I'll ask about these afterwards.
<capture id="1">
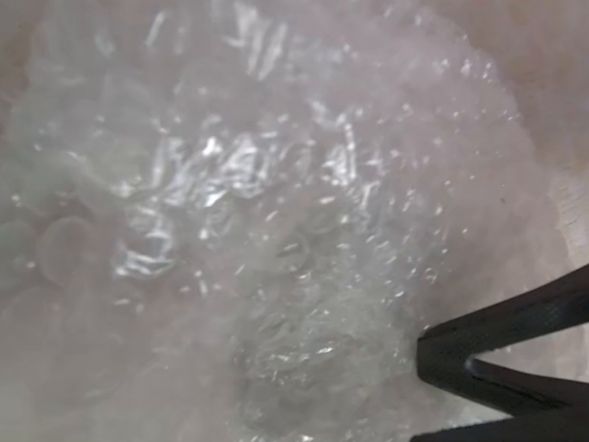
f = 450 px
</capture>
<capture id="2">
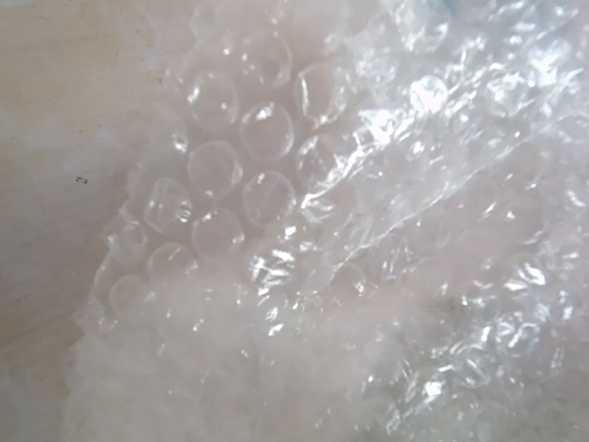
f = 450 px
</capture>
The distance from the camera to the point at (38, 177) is 16.0 centimeters.
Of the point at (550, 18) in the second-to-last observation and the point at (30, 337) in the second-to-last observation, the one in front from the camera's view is the point at (30, 337) in the second-to-last observation.
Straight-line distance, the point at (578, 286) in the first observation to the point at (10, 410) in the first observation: 19.2 centimeters.
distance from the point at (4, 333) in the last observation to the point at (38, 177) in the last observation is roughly 4.8 centimeters
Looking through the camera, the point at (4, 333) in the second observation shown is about 14.5 centimeters away.
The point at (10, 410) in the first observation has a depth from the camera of 16.9 centimeters.
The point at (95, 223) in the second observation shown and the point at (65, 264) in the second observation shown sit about 1.6 centimeters from each other.
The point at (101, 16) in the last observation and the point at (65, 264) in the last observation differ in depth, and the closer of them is the point at (65, 264) in the last observation.
